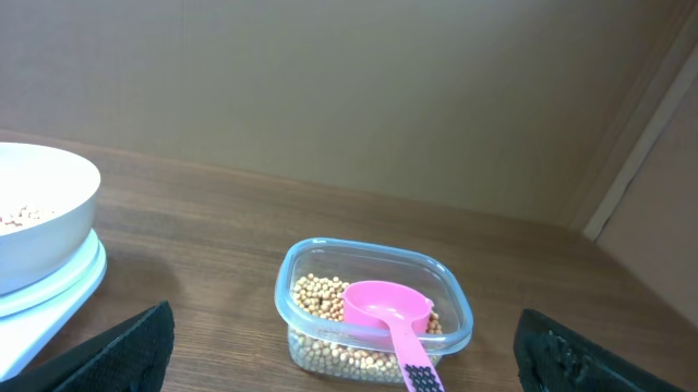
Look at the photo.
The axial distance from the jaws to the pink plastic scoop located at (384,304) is 18.2 centimeters.
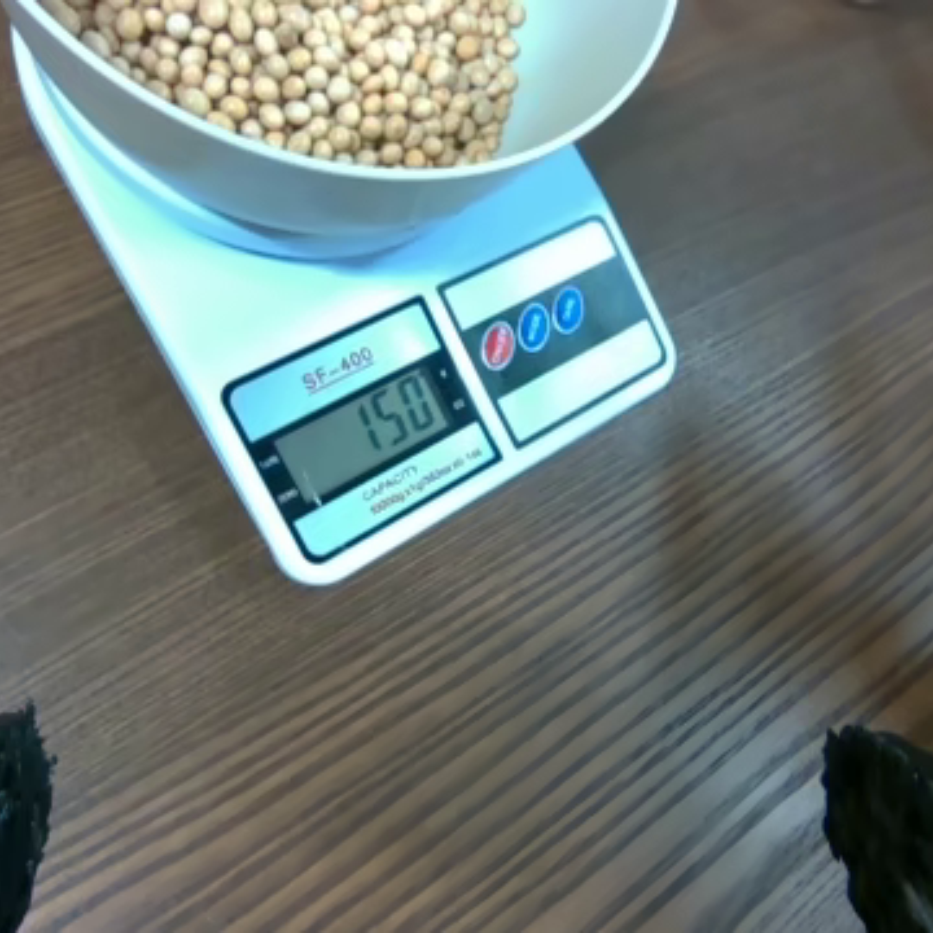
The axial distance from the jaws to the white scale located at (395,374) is 16.4 centimeters.
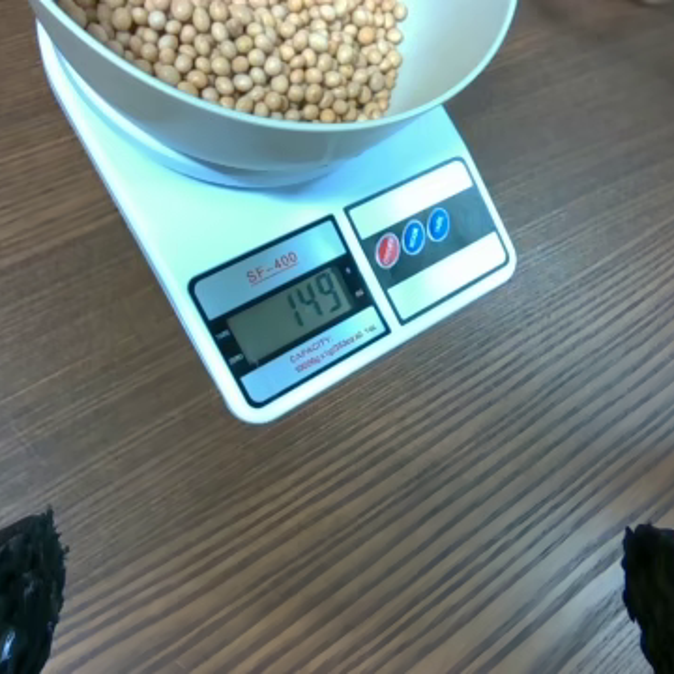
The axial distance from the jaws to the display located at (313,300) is 15.8 centimeters.
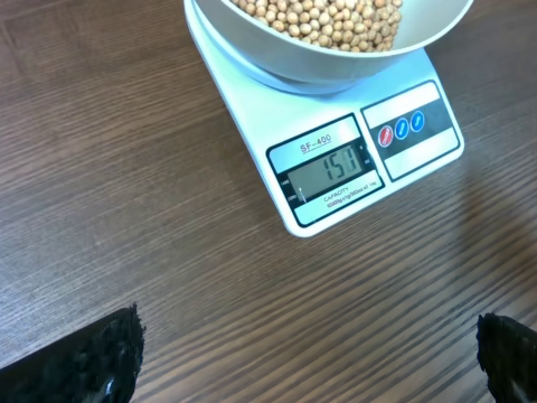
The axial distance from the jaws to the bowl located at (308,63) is 11.2 centimeters.
